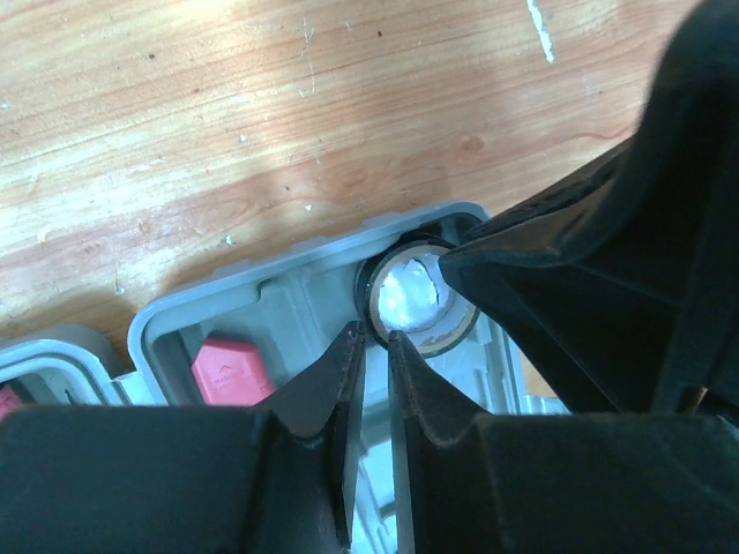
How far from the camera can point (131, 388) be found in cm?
13.8

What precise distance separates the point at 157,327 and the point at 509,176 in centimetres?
13.4

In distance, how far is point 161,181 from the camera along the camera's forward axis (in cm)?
14.4

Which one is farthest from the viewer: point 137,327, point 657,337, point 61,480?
point 137,327

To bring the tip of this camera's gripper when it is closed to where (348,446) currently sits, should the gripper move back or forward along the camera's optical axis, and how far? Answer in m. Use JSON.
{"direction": "back", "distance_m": 0.056}

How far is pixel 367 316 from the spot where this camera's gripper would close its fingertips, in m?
0.007

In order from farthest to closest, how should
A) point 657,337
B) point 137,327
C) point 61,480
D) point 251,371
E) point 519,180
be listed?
point 519,180, point 251,371, point 137,327, point 657,337, point 61,480

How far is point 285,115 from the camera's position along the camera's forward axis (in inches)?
5.80

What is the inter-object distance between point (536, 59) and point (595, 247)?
12.6cm

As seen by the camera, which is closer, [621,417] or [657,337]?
[621,417]

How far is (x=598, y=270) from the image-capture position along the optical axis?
0.07m

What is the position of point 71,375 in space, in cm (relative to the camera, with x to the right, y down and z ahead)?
(-9.0, 2.8, 13.1)

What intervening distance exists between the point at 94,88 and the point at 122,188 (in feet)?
0.10

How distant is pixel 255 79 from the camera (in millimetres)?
142

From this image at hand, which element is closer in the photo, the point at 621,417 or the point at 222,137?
the point at 621,417

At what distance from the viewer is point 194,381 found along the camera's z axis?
156 millimetres

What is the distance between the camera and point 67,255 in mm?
143

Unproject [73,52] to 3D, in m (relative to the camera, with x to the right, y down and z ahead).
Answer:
(-0.087, -0.066, 0.128)

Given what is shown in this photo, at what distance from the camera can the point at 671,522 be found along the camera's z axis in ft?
0.10

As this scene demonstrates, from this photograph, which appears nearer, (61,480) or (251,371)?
(61,480)

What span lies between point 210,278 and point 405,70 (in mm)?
94

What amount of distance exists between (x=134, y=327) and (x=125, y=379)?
0.02 m

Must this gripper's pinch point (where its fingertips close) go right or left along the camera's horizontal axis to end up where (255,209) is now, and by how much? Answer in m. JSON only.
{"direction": "left", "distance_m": 0.040}

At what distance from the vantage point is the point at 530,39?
0.16 metres

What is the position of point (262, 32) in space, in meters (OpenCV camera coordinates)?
(-0.035, -0.077, 0.139)

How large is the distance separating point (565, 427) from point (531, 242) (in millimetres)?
61

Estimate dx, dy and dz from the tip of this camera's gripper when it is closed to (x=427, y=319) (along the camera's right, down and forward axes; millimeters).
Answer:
(19, -5, 14)
